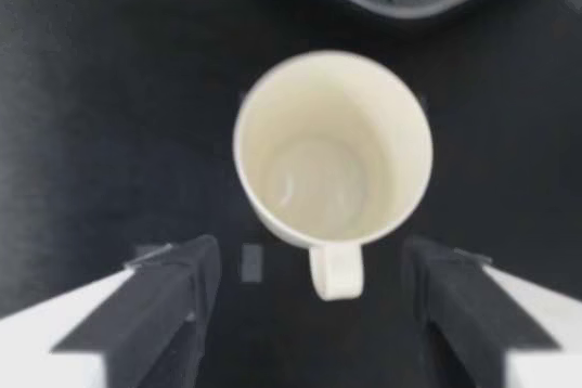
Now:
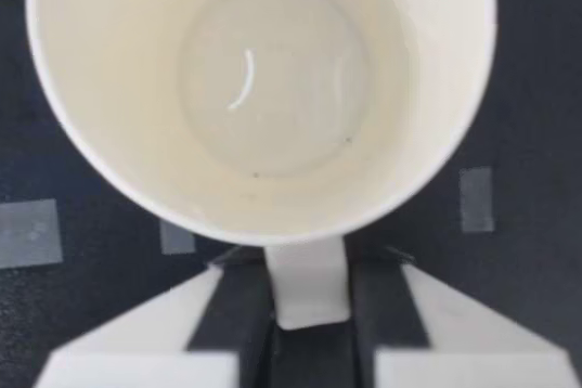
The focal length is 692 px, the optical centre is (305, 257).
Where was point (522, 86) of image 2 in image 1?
[456, 197]
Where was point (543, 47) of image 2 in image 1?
[468, 177]
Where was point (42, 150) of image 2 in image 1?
[183, 213]
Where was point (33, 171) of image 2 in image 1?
[176, 225]
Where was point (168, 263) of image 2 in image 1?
[249, 284]
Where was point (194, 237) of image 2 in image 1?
[265, 271]
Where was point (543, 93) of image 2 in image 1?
[468, 202]
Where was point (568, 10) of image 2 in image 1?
[481, 158]
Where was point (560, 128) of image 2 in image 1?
[477, 222]
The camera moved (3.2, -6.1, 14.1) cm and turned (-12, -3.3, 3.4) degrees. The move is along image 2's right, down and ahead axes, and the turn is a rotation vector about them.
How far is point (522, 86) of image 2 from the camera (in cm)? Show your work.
Same point in image 1: (456, 197)
Lens distortion: small
Without the rotation = (456, 197) rotated by (12, 3.3, -3.4) degrees = (497, 33)
Disparity in y = 33 − 86 = -53 px
Pixels from centre = 33 − 257 = -224 px
Depth = (focal length × move down − pixels from centre × move ahead) ÷ disparity = (692 × (-6.1) − (-224) × 14.1) ÷ (-53) = (-4221.2 − (-3158.4)) ÷ (-53) = -1062.8 ÷ (-53) = 20.1 cm
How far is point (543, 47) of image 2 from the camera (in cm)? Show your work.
Same point in image 1: (468, 177)
Lens distortion: small
Without the rotation = (468, 177) rotated by (12, 3.3, -3.4) degrees = (510, 10)
Disparity in y = 10 − 47 = -37 px
Pixels from centre = 10 − 257 = -247 px
Depth = (focal length × move down − pixels from centre × move ahead) ÷ disparity = (692 × (-6.1) − (-247) × 14.1) ÷ (-37) = (-4221.2 − (-3482.7)) ÷ (-37) = -738.5 ÷ (-37) = 20.0 cm
